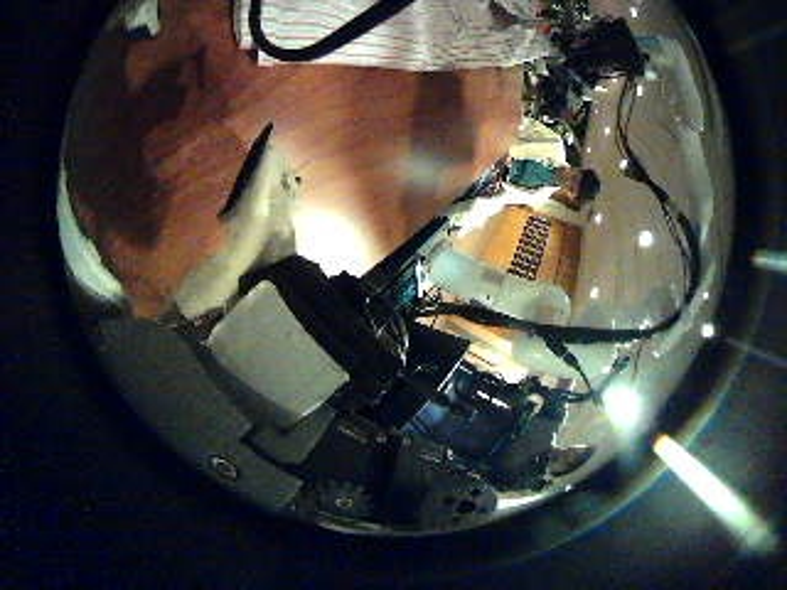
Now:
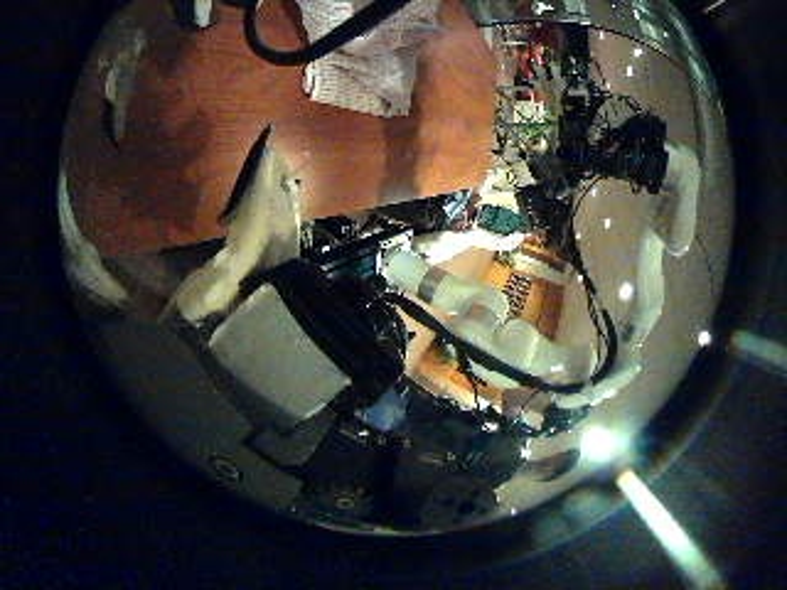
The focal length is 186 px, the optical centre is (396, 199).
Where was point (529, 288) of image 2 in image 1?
[549, 230]
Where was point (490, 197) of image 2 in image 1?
[518, 150]
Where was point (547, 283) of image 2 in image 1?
[565, 225]
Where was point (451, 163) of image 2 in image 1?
[495, 127]
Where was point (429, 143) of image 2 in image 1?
[475, 108]
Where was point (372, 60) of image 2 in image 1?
out of view
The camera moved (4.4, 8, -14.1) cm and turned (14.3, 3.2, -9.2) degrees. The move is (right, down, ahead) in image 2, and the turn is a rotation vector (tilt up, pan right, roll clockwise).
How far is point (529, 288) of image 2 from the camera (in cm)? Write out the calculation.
Same point in image 1: (549, 230)
Lens distortion: too large to triangulate
Depth ~ 470.1 cm
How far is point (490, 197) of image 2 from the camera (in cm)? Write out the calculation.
Same point in image 1: (518, 150)
Lens distortion: too large to triangulate
Depth ~ 111.8 cm
